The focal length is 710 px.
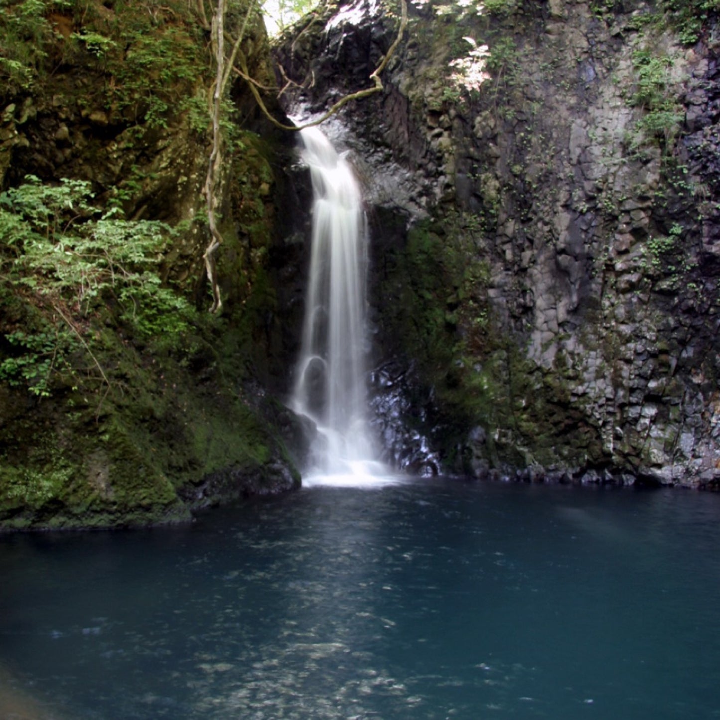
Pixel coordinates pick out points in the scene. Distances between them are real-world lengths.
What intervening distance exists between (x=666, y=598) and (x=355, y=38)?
1583 cm

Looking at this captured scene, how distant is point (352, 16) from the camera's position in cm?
1841

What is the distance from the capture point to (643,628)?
595cm

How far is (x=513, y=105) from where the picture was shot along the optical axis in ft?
50.4

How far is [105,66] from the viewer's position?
1011cm

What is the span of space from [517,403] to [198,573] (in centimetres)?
818

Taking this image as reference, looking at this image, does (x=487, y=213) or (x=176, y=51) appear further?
(x=487, y=213)

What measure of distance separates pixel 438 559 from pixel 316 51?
1535 centimetres

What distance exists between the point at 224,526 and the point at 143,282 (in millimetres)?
3078

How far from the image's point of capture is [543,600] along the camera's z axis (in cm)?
651

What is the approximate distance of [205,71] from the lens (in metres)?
11.2

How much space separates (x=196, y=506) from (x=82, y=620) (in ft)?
12.0

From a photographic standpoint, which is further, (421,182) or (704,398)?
(421,182)

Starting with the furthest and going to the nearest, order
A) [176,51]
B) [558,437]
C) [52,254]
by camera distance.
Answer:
1. [558,437]
2. [176,51]
3. [52,254]

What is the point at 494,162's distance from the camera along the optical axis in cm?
1505

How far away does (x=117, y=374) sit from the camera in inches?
343

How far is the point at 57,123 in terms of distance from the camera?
31.9ft

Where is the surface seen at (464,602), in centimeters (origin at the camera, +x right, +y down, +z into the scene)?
(93, 217, 637)

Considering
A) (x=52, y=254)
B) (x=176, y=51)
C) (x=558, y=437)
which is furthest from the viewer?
(x=558, y=437)

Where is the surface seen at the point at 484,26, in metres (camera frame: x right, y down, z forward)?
(2.88, -7.73, 16.47)

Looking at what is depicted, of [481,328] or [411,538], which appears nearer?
[411,538]

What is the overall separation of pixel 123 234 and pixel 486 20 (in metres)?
11.9

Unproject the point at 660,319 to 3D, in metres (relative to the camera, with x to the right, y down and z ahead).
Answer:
(5.52, -0.75, 13.02)
